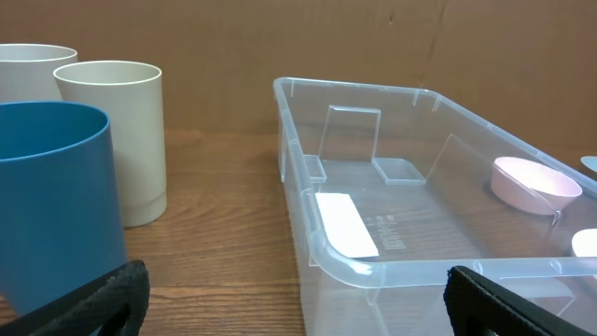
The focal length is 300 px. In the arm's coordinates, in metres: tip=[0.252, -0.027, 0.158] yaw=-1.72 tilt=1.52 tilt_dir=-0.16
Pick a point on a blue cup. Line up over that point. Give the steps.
Blue cup: at (62, 248)
Going straight down, the gripper lands: below the picture
Error right in the picture ≈ -0.144 m
Error up in the picture ≈ 0.078 m
Picture right, in the arm's axes = (cos(yaw), sin(yaw)) = (cos(-1.72), sin(-1.72)) = (-0.149, -0.989)
Picture up, in the arm's axes = (-sin(yaw), cos(yaw)) = (0.989, -0.149)
Move = error right × picture right + error up × picture up = -0.144 × (-0.149, -0.989) + 0.078 × (0.989, -0.149) = (0.099, 0.131) m
New position = tip + move = (0.252, -0.027) + (0.099, 0.131) = (0.351, 0.104) m
Distance to move = √(0.099² + 0.131²) = 0.164 m
Lined up already (within 0.02 m)? 0.164 ≥ 0.02, so no
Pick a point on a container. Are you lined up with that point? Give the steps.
Container: at (401, 216)
Going straight down, the gripper lands: below the picture
Error right in the picture ≈ 0.158 m
Error up in the picture ≈ 0.258 m
Picture right, in the arm's axes = (cos(yaw), sin(yaw)) = (cos(-1.72), sin(-1.72)) = (-0.149, -0.989)
Picture up, in the arm's axes = (-sin(yaw), cos(yaw)) = (0.989, -0.149)
Move = error right × picture right + error up × picture up = 0.158 × (-0.149, -0.989) + 0.258 × (0.989, -0.149) = (0.232, -0.195) m
New position = tip + move = (0.252, -0.027) + (0.232, -0.195) = (0.484, -0.222) m
Distance to move = √(0.232² + (-0.195)²) = 0.303 m
Lined up (within 0.02 m)? 0.303 ≥ 0.02, so no
